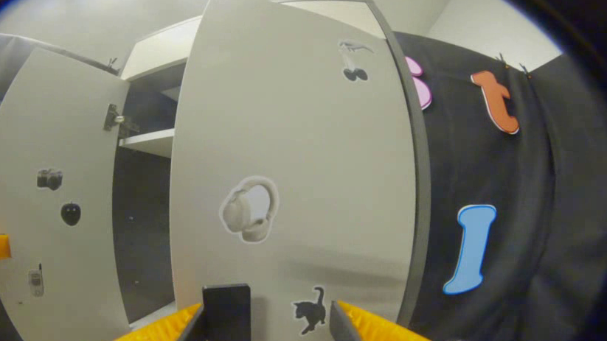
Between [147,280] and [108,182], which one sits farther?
[147,280]

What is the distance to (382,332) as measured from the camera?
0.091m

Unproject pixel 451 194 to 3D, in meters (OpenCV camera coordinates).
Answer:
(0.409, 0.055, 0.563)

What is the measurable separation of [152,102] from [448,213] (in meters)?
0.815

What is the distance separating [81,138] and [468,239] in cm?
93.2

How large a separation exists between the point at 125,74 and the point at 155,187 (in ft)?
1.044

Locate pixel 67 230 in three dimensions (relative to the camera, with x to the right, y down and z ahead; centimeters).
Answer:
(-36.3, 8.6, 22.0)

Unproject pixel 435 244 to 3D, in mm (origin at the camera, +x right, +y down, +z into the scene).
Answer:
(372, 207, 553)

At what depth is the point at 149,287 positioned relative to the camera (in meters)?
0.400

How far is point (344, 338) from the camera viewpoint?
0.098 meters

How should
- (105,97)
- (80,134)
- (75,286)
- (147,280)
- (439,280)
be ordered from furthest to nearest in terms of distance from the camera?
1. (439,280)
2. (147,280)
3. (105,97)
4. (80,134)
5. (75,286)

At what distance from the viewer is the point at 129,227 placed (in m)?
0.379

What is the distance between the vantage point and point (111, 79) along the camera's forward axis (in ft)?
1.069

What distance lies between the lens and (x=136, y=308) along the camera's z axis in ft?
1.102

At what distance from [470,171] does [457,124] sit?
0.511ft

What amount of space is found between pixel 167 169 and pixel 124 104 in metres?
0.231

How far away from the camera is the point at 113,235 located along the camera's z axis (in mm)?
326

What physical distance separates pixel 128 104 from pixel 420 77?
0.780 meters

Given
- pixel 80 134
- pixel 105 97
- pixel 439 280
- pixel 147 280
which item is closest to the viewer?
pixel 80 134

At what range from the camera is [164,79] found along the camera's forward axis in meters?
0.412

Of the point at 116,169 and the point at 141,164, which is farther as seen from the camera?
the point at 141,164

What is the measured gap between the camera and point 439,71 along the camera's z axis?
0.633 metres

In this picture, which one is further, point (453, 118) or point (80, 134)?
point (453, 118)
